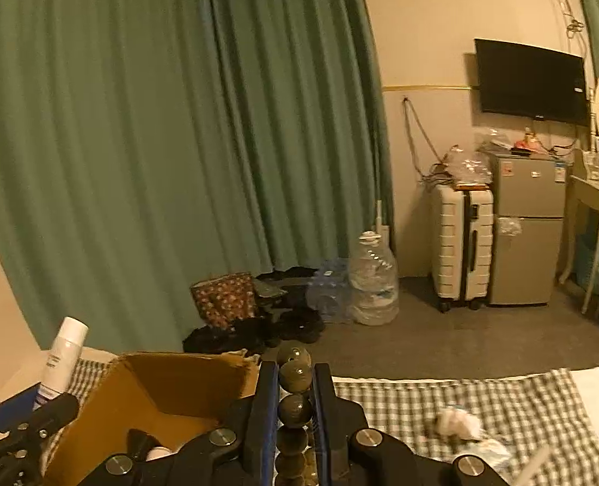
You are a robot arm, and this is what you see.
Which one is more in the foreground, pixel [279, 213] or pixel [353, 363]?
pixel [353, 363]
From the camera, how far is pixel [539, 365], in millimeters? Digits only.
1123
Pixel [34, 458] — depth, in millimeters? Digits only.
103
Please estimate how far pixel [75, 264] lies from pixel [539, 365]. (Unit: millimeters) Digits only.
1853
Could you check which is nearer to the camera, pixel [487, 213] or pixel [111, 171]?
pixel [111, 171]
